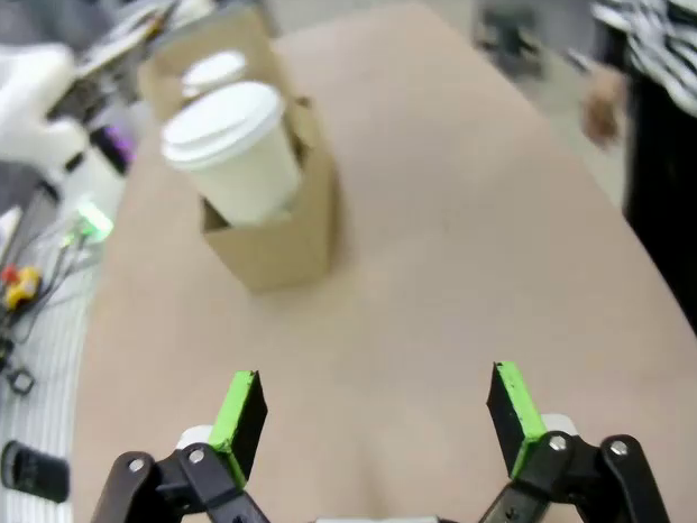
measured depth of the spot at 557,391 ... 10.2 inches.
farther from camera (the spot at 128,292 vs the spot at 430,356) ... The spot at 128,292.
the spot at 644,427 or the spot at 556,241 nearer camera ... The spot at 644,427.
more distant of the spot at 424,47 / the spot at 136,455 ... The spot at 424,47.
